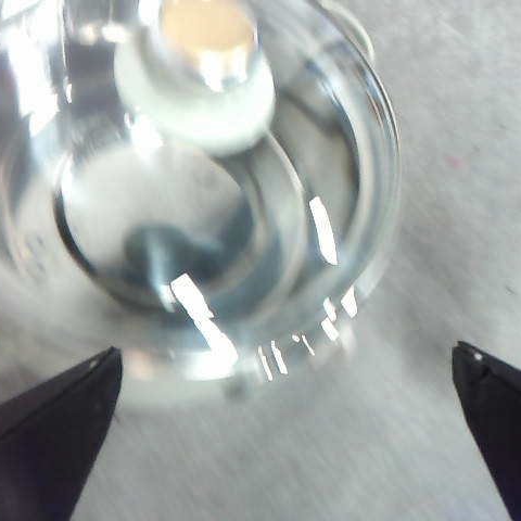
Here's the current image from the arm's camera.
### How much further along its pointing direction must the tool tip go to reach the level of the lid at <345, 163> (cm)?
19.9 centimeters

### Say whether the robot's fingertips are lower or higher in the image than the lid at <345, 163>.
lower

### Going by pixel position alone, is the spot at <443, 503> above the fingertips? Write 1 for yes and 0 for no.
0

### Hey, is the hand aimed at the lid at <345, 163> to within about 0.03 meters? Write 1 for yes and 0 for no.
0

